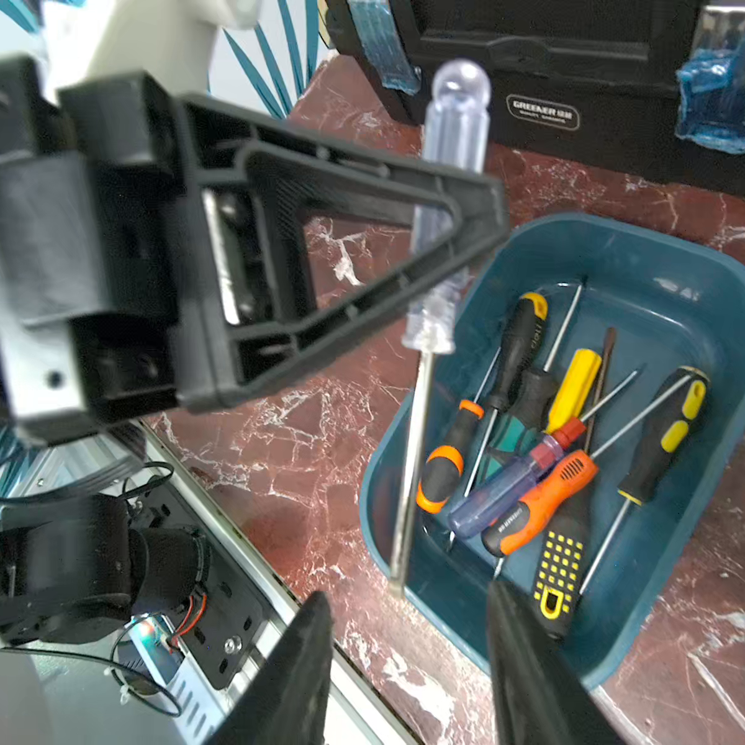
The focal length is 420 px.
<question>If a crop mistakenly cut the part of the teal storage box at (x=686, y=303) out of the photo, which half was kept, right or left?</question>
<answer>left</answer>
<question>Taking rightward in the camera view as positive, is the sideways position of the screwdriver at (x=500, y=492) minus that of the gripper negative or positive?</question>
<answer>positive</answer>
